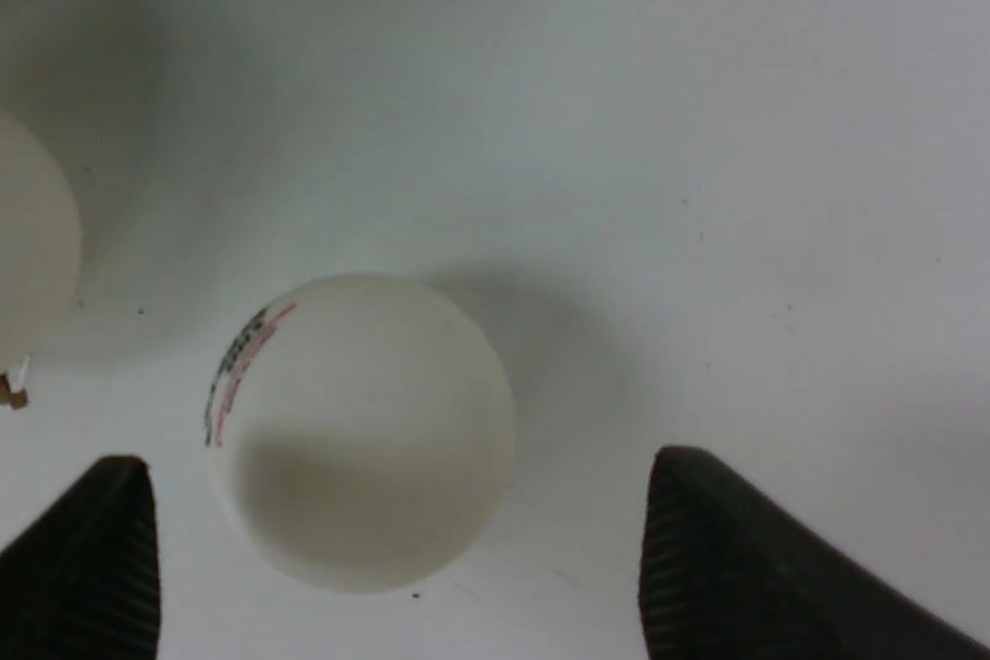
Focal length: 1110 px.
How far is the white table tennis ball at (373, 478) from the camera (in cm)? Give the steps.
True span ≈ 3.8 cm
Edge pixels: (320, 280), (402, 585)
Apparent span = √((402 − 320)² + (585 − 280)²) = 316 px
Distance = focal length × true span ÷ apparent span = 1110 × 3.8 ÷ 316 = 13.3 cm
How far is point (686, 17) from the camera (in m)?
0.158
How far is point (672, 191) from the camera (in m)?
0.159
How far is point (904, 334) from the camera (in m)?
0.157
